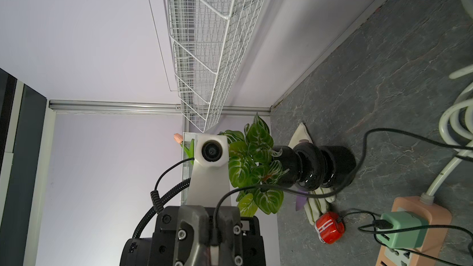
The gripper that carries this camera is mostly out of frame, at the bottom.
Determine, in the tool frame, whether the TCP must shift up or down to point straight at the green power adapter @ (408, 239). Down
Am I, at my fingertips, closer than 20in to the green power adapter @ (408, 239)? Yes
